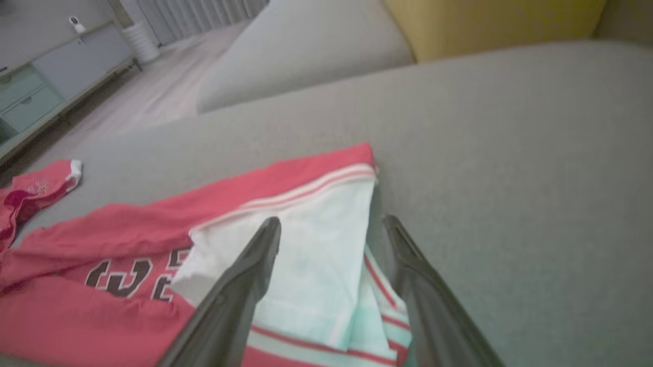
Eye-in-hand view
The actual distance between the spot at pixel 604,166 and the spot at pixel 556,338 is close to 0.148 metres.
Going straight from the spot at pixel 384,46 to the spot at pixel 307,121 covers 0.384 metres.
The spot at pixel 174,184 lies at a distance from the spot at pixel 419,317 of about 0.318 metres.
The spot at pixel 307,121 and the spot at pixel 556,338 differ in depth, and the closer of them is the spot at pixel 556,338.
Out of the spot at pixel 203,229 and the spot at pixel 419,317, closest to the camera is the spot at pixel 419,317.
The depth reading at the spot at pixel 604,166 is 0.188 metres.
